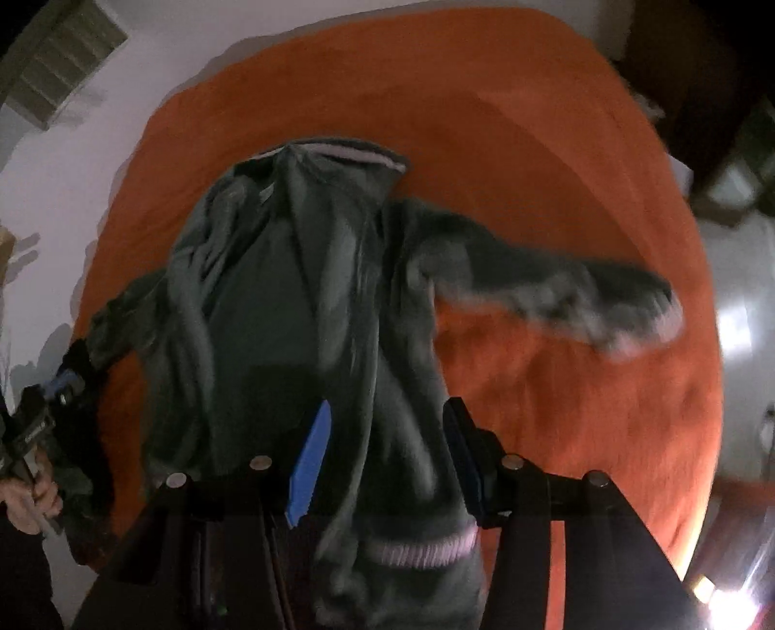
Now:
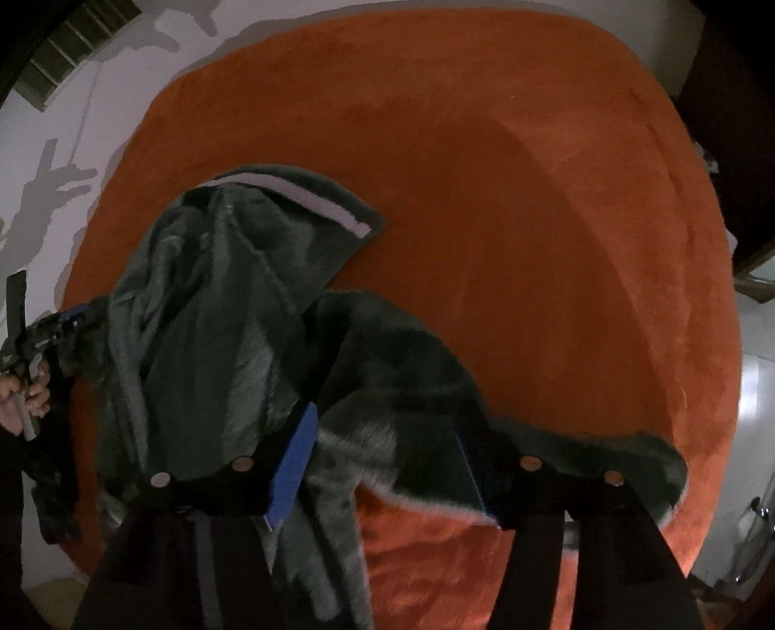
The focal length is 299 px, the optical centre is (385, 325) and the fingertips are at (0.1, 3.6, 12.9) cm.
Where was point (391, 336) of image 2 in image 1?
[440, 220]
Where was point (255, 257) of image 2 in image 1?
[329, 184]
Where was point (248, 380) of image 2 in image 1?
[339, 260]
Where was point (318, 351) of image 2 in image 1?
[388, 239]
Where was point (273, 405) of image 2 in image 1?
[361, 278]
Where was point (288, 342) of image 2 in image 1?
[367, 232]
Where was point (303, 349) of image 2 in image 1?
[378, 238]
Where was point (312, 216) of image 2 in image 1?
[358, 163]
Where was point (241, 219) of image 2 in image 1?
[310, 164]
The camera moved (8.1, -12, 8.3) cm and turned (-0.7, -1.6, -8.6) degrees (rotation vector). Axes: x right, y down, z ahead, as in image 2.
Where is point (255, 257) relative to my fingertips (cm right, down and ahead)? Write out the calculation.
In image 1: (329, 184)
Lens distortion: small
With the camera's turn undone = (329, 184) rotated by (0.7, 1.6, 8.6) degrees = (359, 174)
Parallax in x = 359 - 255 = 104 px
Pixels from centre = 359 - 385 = -26 px
Depth = (focal length · move right - pixels from centre · move ahead) / parallax = (299 · 8.1 - (-26) · 8.3) / 104 = (2421.9 - (-215.8)) / 104 = 2637.7 / 104 = 25.4 cm
Right of the camera ≈ -12.0 cm
Down from the camera ≈ -6.3 cm
From the fingertips = (right, down, depth) - fingertips = (-12.0, -6.3, 25.4) - (0.1, 3.6, 12.9) = (-12.1, -9.9, 12.5) cm
Would the fingertips close on that exact spot? no
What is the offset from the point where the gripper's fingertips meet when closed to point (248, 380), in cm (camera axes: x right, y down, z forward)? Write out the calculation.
In image 1: (339, 260)
Lens distortion: small
With the camera's turn undone = (339, 260) rotated by (0.7, 1.6, 8.6) degrees = (358, 251)
Parallax in y = 251 - 380 = -129 px
Pixels from centre = 251 - 325 = -74 px
Depth = (focal length · move down - pixels from centre · move ahead) / parallax = (299 · (-12) - (-74) · 8.3) / (-129) = (-3588 - (-614.2)) / (-129) = -2973.8 / (-129) = 23.1 cm
Right of the camera ≈ -11.6 cm
Down from the camera ≈ 4.6 cm
From the fingertips = (right, down, depth) - fingertips = (-11.6, 4.6, 23.1) - (0.1, 3.6, 12.9) = (-11.7, 1.0, 10.2) cm
Would the fingertips close on that exact spot? no
